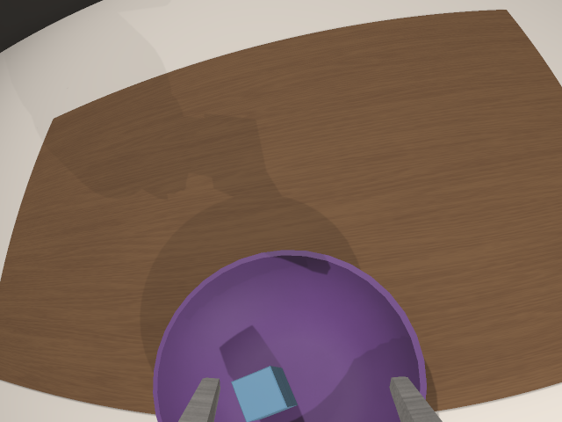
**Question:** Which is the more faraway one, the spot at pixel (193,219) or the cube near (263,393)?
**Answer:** the spot at pixel (193,219)

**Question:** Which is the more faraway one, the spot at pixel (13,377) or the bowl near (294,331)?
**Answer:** the spot at pixel (13,377)

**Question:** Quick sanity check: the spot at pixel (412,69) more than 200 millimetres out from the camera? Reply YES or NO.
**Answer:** YES

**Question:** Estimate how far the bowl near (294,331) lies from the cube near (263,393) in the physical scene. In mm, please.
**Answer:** about 44 millimetres

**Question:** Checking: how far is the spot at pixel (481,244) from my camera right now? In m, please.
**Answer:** about 0.196 metres

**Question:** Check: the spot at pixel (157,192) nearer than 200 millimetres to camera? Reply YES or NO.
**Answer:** NO

